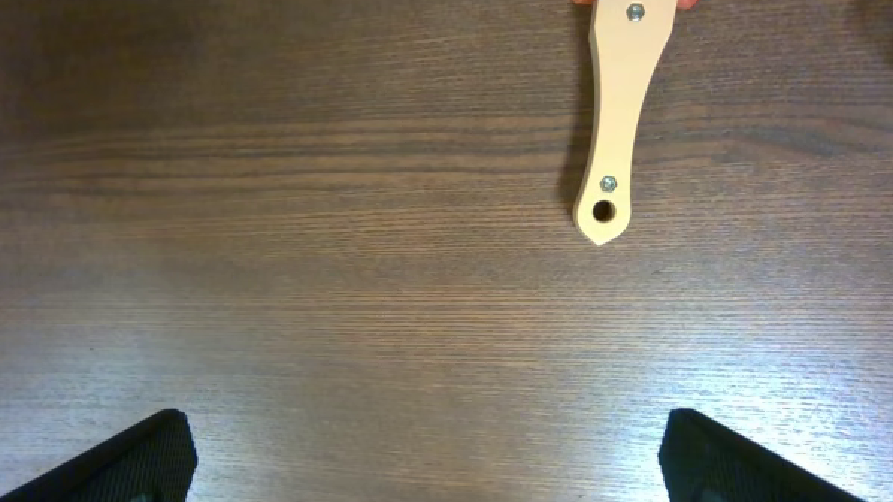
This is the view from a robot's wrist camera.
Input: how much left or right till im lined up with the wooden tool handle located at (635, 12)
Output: right: 95 millimetres
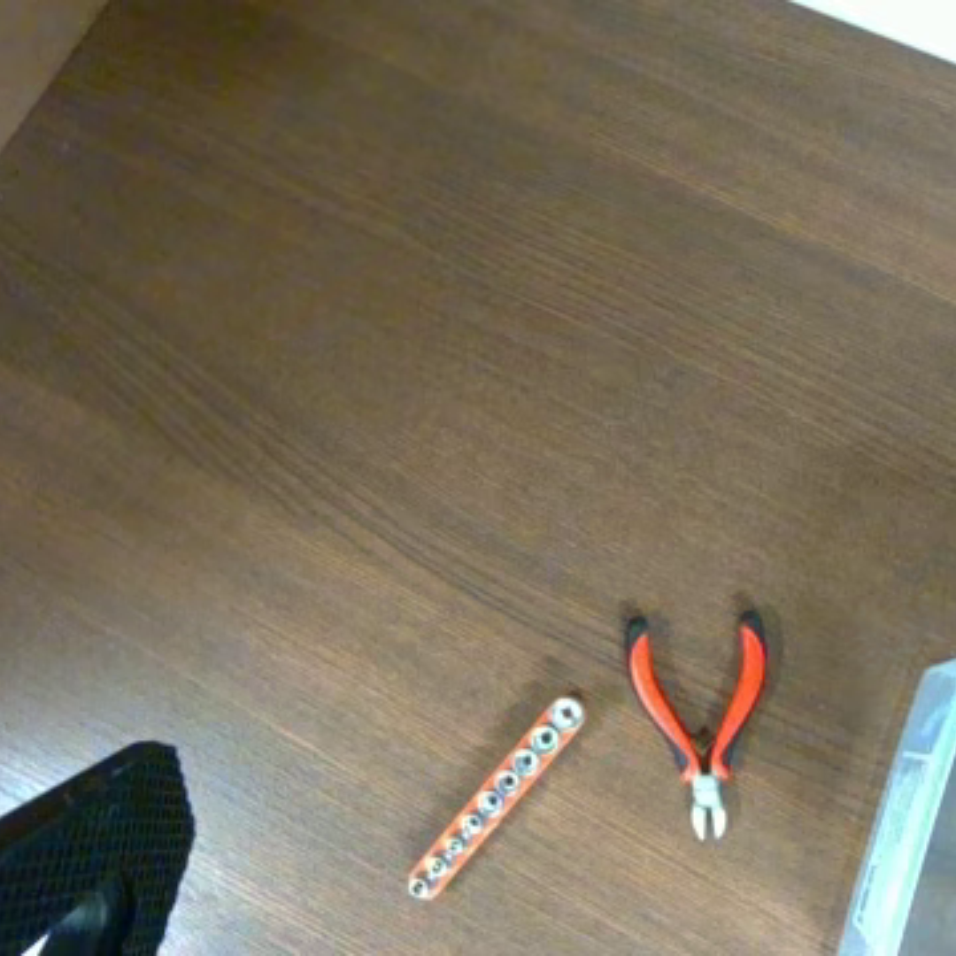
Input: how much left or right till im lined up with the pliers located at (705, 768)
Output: right: 56 millimetres
